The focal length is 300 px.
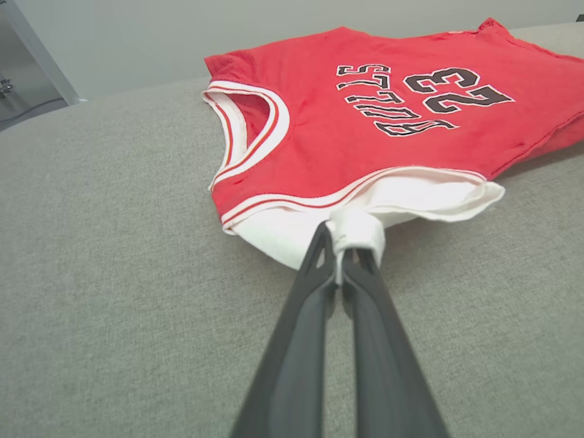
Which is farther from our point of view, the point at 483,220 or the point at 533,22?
the point at 533,22

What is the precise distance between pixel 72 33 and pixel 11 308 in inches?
20.63

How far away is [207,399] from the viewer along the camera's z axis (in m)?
0.17

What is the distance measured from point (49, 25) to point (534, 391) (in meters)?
0.78

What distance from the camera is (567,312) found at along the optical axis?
169mm

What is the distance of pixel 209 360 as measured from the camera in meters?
0.18

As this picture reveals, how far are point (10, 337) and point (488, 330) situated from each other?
305 mm

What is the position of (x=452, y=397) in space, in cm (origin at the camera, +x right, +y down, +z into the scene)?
(9.0, 10.1, 15.7)

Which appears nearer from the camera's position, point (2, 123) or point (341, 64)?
point (341, 64)

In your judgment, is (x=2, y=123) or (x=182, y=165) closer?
(x=182, y=165)

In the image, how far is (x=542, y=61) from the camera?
0.31m

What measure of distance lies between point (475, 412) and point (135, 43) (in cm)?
69.6

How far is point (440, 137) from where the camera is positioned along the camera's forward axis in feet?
0.80

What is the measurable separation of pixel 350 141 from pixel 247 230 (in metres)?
0.13

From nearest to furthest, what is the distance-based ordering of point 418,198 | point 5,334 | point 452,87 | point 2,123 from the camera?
point 418,198, point 5,334, point 452,87, point 2,123

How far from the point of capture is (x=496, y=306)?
0.18 m

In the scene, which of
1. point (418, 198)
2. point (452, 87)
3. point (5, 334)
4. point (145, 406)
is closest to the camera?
point (418, 198)

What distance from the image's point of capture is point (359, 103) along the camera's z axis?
0.953ft

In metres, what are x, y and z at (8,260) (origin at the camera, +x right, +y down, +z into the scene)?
(-0.217, 0.031, 0.243)

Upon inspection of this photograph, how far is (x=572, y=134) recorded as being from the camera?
223mm

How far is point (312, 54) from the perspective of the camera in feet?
1.14

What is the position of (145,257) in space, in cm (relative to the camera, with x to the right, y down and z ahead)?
(-10.5, 2.7, 22.5)

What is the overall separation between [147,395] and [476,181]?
8.55 inches
